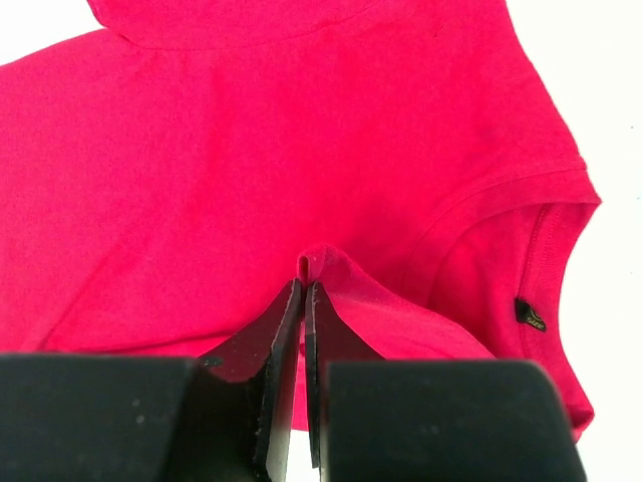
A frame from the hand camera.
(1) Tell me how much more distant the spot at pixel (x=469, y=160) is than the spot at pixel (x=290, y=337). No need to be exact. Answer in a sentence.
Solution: The distance from the camera to the spot at pixel (x=469, y=160) minus the distance to the spot at pixel (x=290, y=337) comes out to 5 in.
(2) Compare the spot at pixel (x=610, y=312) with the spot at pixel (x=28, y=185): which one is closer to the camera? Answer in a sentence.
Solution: Of the spot at pixel (x=610, y=312) and the spot at pixel (x=28, y=185), the shallower in depth is the spot at pixel (x=610, y=312).
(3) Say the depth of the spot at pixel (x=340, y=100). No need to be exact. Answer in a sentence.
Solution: The camera sees the spot at pixel (x=340, y=100) at a depth of 9 in.
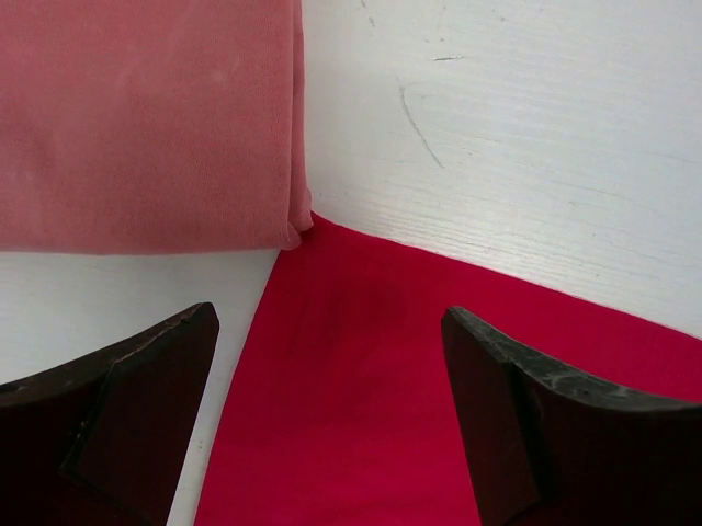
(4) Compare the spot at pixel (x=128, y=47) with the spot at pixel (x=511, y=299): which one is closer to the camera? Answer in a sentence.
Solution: Of the spot at pixel (x=128, y=47) and the spot at pixel (x=511, y=299), the shallower in depth is the spot at pixel (x=128, y=47).
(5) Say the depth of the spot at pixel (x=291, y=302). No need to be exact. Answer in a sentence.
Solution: The camera sees the spot at pixel (x=291, y=302) at a depth of 8 in.
